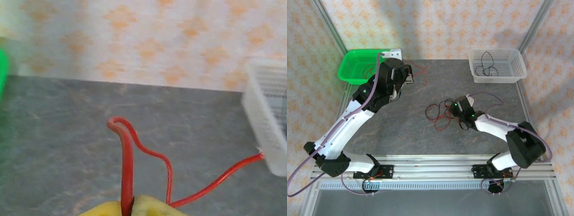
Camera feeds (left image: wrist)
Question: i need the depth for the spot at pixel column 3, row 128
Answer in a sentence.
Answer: From the viewpoint of this photo, the spot at pixel column 3, row 128 is 21.8 inches away.

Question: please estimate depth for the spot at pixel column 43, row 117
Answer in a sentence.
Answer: The image puts the spot at pixel column 43, row 117 at a depth of 23.2 inches.

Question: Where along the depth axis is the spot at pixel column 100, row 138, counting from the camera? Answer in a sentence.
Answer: Relative to the camera, the spot at pixel column 100, row 138 sits at a depth of 23.3 inches.

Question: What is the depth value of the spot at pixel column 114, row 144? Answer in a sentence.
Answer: The spot at pixel column 114, row 144 has a depth from the camera of 23.3 inches.

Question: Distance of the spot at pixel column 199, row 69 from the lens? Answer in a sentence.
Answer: Relative to the camera, the spot at pixel column 199, row 69 sits at a depth of 27.7 inches.

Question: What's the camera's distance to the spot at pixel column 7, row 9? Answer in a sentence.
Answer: The estimated depth of the spot at pixel column 7, row 9 from the camera is 20.8 inches.

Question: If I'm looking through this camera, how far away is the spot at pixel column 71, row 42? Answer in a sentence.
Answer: The spot at pixel column 71, row 42 sits 23.6 inches from the camera.

